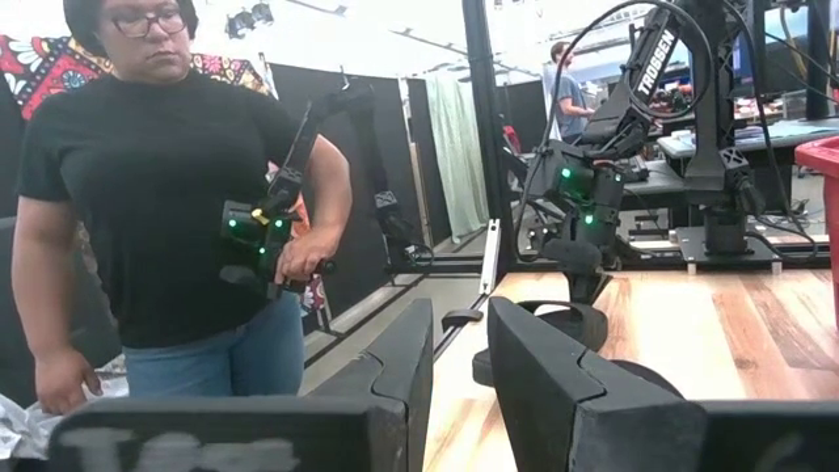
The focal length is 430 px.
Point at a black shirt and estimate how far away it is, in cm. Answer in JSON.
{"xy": [144, 151], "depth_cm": 66.1}
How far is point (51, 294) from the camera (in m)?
0.67
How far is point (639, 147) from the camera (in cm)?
52.4
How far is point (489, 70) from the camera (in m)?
0.76
